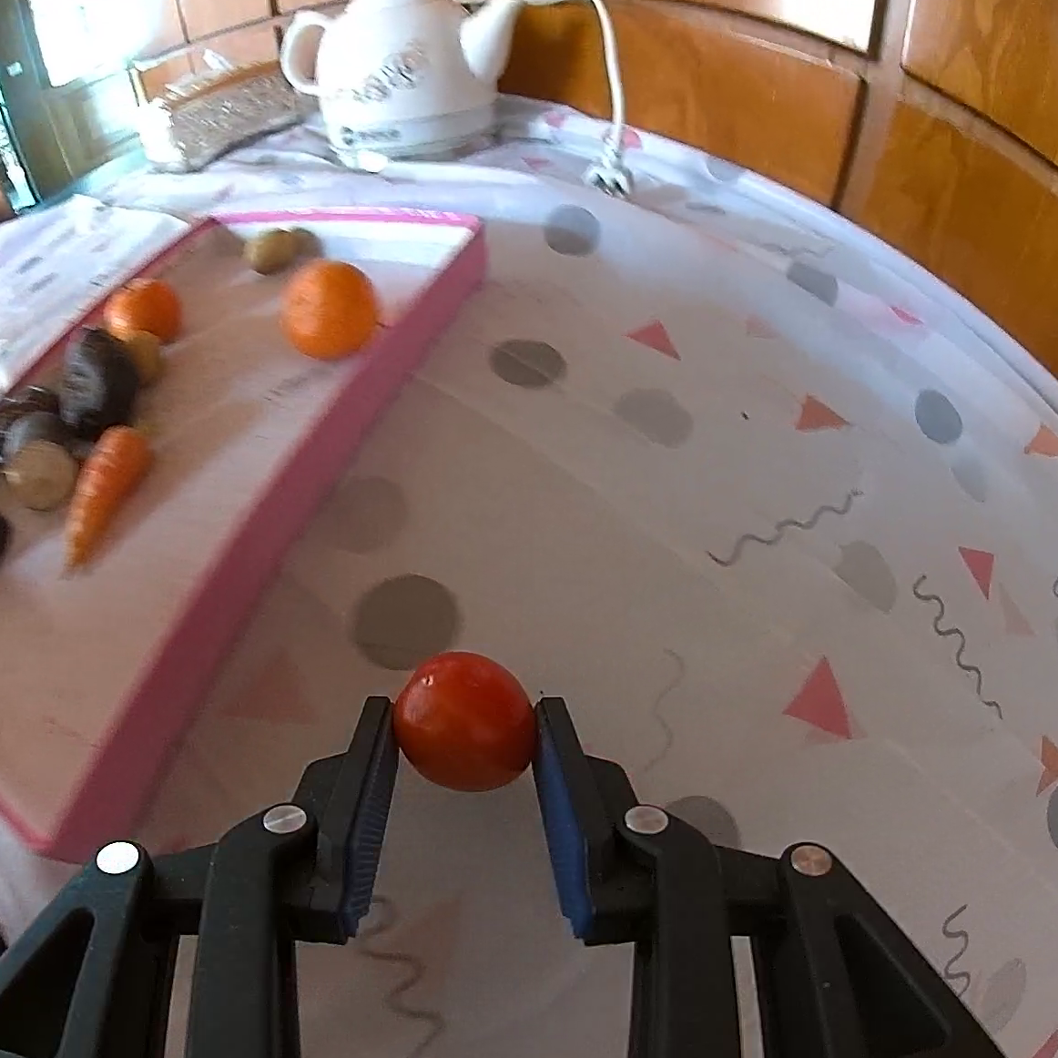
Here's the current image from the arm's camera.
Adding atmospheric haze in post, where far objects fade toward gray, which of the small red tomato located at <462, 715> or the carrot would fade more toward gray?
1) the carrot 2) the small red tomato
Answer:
1)
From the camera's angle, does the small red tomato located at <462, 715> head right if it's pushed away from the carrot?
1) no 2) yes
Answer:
2)
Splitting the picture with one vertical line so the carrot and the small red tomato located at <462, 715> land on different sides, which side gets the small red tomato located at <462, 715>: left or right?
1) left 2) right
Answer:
2)
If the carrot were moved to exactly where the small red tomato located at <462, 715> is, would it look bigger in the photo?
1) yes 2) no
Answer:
1)
